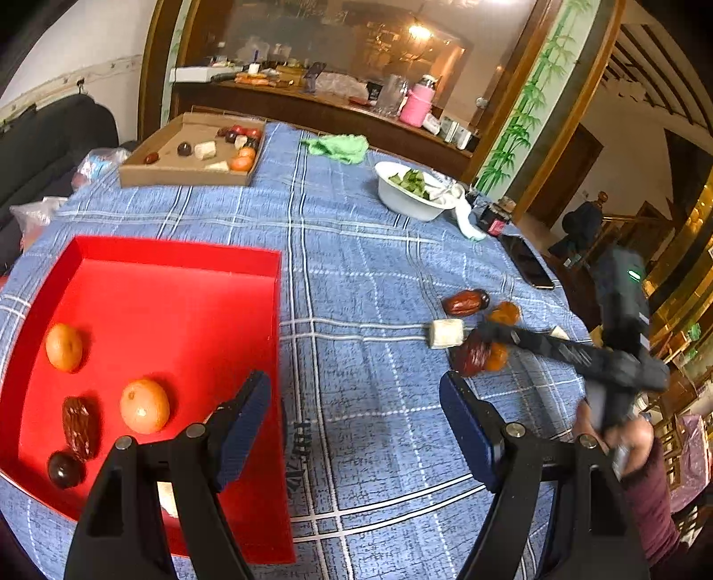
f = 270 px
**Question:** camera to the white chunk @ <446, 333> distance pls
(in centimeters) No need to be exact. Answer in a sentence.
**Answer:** The camera is 25cm from the white chunk @ <446, 333>.

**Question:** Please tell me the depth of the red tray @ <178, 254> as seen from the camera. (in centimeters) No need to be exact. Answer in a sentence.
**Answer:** The camera is 21cm from the red tray @ <178, 254>.

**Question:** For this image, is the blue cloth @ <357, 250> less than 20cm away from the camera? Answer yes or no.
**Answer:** no

